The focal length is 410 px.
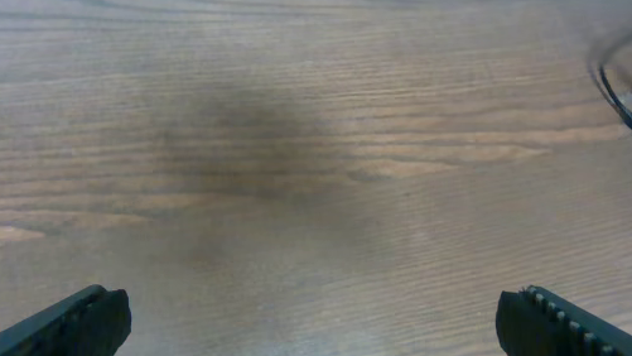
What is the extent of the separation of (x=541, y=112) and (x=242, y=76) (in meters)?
0.303

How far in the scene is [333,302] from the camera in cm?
31.6

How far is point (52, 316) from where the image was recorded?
0.073 meters

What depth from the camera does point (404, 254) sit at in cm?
33.9

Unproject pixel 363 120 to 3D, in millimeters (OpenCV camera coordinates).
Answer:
(45, -54, 381)

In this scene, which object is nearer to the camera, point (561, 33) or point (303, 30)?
point (303, 30)

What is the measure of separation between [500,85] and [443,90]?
0.215ft

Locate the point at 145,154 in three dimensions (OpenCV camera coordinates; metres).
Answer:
(-0.141, -0.019, 0.340)

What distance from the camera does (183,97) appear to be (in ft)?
1.196

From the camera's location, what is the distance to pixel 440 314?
32.4 centimetres

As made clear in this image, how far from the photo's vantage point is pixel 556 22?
0.469 metres

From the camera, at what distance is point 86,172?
0.328 m

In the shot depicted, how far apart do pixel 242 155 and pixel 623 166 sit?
0.373 metres

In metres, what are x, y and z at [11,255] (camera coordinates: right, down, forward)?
(-0.221, 0.056, 0.297)

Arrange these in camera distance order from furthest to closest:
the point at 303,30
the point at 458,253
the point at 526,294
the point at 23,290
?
the point at 303,30, the point at 458,253, the point at 23,290, the point at 526,294

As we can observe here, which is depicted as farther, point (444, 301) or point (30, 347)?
point (444, 301)

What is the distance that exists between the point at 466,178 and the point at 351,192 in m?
0.109

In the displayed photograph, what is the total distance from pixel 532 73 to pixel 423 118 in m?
0.147

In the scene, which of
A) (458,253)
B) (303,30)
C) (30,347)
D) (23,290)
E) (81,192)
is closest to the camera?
(30,347)

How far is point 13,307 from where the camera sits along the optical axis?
28.5 cm

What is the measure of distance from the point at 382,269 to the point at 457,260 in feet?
0.214

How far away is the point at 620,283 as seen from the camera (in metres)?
0.355
